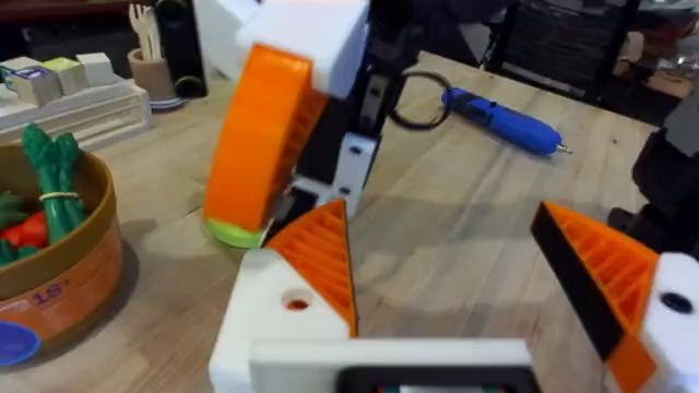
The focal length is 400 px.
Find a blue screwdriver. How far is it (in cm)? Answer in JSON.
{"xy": [508, 123], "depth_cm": 60.9}
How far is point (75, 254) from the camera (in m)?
0.243
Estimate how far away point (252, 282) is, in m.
0.113
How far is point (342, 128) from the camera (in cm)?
21.9
